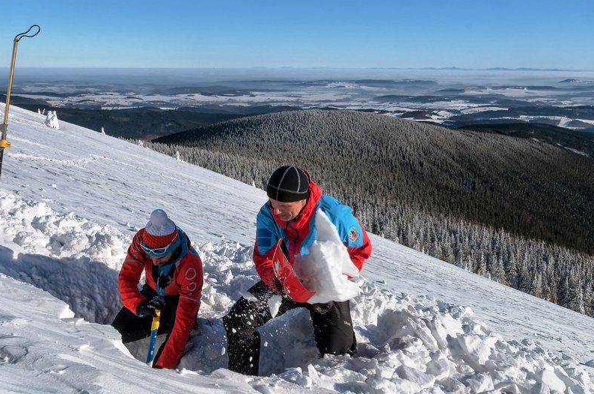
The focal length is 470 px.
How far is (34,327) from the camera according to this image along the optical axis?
371 cm

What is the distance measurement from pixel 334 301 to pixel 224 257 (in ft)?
11.5

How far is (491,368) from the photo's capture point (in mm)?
5069

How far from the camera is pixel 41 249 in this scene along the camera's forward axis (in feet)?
20.8

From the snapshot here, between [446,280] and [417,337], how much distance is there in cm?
972

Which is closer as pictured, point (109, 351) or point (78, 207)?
point (109, 351)

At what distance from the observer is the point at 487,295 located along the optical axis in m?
13.7

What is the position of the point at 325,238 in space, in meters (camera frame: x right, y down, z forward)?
(0.28, 0.41, 4.67)

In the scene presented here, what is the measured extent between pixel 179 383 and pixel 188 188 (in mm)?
17259

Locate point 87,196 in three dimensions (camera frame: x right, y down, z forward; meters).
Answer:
(-4.89, -0.01, 10.93)

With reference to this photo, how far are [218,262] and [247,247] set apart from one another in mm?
1651

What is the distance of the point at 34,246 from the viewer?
6295 millimetres

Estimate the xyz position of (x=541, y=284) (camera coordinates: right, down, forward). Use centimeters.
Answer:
(3399, 1222, 6688)

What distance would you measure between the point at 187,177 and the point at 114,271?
18988 millimetres

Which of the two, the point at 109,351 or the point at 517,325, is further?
the point at 517,325

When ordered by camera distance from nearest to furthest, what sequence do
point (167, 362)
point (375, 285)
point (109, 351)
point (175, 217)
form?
1. point (109, 351)
2. point (167, 362)
3. point (375, 285)
4. point (175, 217)

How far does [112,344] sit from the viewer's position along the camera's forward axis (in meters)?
3.99

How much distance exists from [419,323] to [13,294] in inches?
172

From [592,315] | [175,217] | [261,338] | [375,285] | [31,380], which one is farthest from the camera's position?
[592,315]

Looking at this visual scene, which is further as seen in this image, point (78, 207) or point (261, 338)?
point (78, 207)

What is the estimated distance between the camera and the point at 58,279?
241 inches

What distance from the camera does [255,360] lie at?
4.88 meters

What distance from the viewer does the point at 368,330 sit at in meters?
6.15
